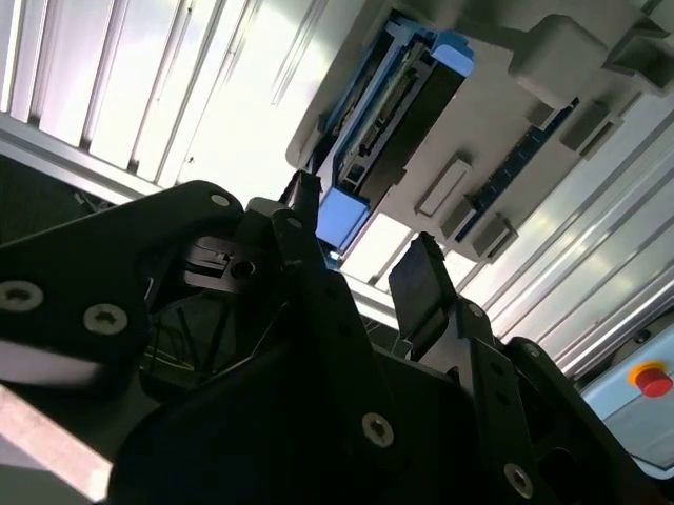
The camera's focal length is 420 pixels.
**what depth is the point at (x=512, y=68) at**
around 18.3 cm

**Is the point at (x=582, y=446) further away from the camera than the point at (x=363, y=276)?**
no

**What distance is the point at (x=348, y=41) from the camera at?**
around 29.8 cm

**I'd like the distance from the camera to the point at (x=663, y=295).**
around 42.2 cm

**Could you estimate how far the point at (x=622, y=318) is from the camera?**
around 43.8 cm

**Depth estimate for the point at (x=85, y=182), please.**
around 35.6 cm

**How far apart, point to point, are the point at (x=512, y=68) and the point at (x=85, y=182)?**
around 34.1 cm

